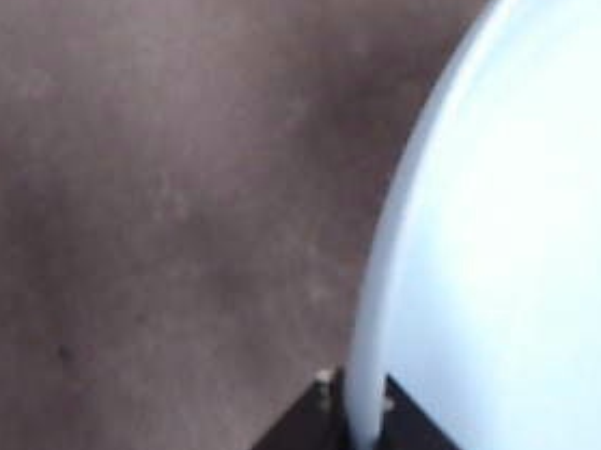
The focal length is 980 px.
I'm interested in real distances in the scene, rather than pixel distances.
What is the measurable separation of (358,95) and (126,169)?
9.9 cm

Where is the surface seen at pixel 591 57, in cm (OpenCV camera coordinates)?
(5.1, -2.9, 16.7)

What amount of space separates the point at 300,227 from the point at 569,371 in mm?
219

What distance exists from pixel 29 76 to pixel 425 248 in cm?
28.5

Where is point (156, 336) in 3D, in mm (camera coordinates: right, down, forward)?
(-53, 41, 363)

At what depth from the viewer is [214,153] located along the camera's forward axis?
39.0 centimetres

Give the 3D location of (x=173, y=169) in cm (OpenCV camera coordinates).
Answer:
(-5.0, -2.2, 38.7)

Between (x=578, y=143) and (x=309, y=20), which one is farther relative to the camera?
(x=309, y=20)

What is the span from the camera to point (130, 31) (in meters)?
0.408

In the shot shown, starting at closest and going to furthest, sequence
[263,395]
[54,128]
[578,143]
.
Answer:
[578,143] → [263,395] → [54,128]

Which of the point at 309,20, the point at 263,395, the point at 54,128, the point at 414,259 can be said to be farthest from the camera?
the point at 309,20

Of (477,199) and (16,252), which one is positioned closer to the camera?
(477,199)

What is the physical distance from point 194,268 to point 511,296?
0.737 feet

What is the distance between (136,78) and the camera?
0.400 metres

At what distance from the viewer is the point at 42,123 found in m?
0.389

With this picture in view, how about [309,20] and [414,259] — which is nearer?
[414,259]

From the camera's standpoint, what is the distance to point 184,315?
14.42 inches

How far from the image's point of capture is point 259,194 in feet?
1.262

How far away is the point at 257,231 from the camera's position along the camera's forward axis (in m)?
0.379

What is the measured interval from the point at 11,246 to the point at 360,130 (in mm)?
142

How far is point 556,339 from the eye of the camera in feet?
0.547

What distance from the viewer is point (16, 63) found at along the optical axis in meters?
0.397

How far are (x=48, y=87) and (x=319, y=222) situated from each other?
0.398 ft
